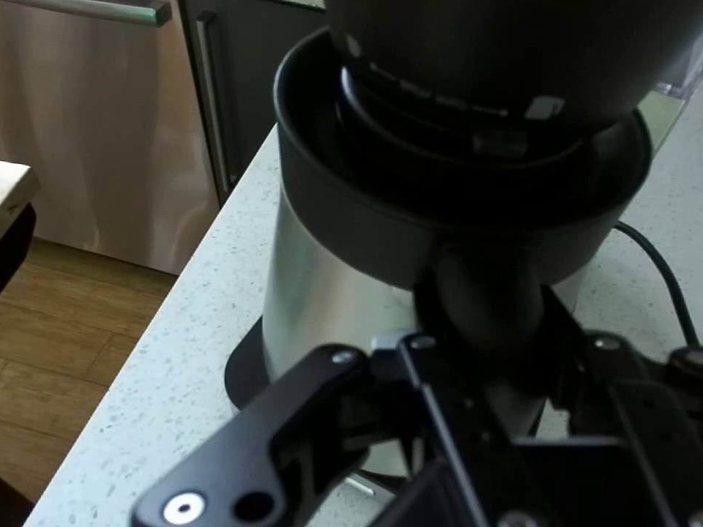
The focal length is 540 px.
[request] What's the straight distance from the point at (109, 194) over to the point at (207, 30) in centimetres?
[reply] about 56.2 cm
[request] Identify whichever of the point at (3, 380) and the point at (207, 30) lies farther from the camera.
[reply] the point at (3, 380)
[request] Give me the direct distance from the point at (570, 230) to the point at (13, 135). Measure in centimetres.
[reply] about 129.0 cm
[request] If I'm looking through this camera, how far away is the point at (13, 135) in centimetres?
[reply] about 115.9 cm
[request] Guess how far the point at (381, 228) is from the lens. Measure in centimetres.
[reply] about 15.3 cm
